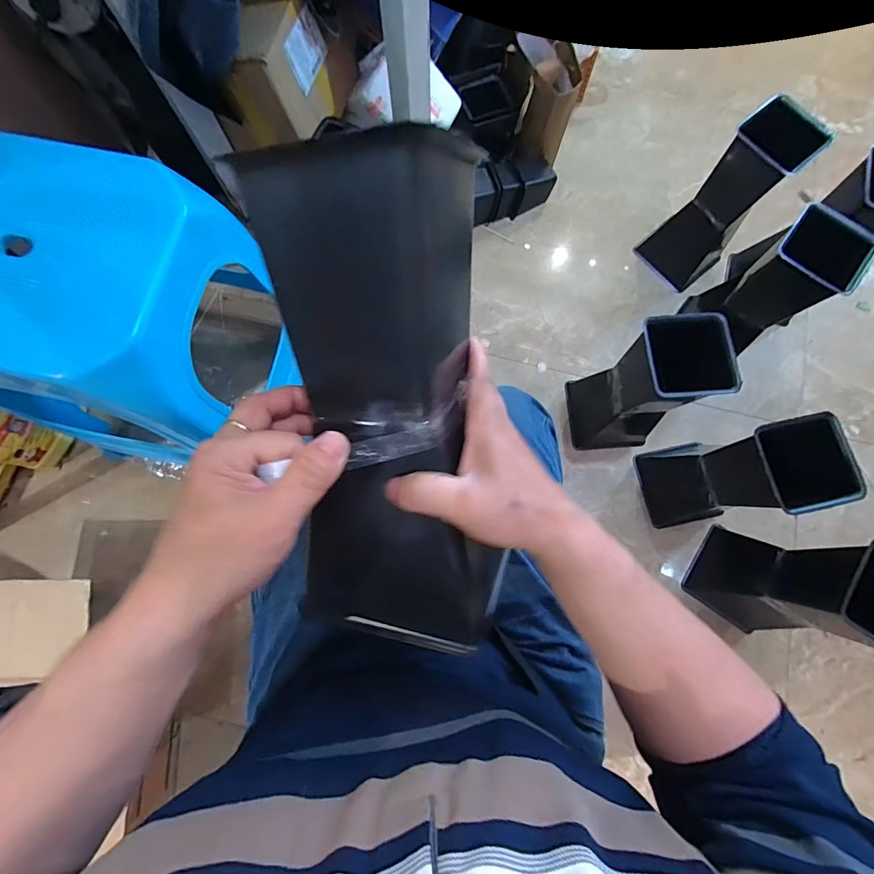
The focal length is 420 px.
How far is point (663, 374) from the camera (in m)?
0.649
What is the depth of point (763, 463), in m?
0.617
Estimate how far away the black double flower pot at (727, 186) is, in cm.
79.7
